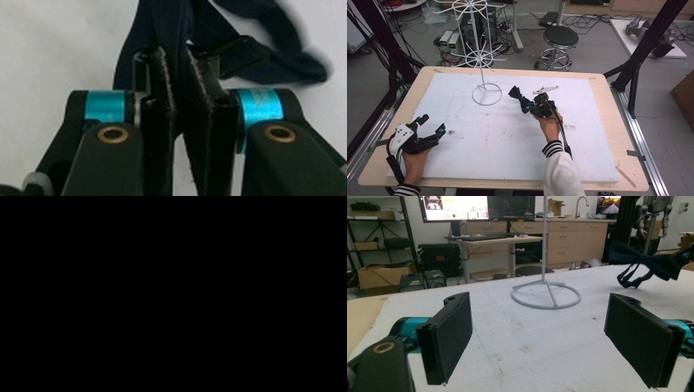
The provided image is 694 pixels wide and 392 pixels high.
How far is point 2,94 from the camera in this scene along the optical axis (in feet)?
0.585

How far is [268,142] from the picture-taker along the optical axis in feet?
0.229

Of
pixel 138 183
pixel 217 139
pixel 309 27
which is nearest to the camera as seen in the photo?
pixel 138 183

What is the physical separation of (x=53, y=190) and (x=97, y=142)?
12mm

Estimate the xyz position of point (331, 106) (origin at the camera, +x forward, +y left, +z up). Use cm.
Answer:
(17.4, -7.1, -0.3)

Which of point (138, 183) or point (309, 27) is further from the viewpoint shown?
point (309, 27)

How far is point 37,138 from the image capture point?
169mm

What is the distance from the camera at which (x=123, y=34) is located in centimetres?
19.3

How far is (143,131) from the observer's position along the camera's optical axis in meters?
0.081

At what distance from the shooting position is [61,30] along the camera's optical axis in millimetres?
195

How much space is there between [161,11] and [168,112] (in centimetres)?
3.3

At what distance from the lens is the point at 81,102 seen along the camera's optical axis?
0.083 metres

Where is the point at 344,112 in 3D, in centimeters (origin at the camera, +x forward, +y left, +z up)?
(17.3, -7.6, -0.6)

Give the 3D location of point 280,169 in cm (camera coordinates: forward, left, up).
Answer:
(6.3, -1.7, -1.2)

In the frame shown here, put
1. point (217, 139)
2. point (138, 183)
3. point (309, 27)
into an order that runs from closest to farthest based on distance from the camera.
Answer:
point (138, 183), point (217, 139), point (309, 27)

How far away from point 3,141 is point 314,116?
144 mm

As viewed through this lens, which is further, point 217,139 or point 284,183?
point 217,139

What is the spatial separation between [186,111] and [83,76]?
0.102m

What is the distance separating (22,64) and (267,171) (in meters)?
0.156

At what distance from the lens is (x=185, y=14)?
3.86 inches

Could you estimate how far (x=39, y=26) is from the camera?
0.196 m

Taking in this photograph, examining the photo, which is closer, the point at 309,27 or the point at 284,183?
the point at 284,183
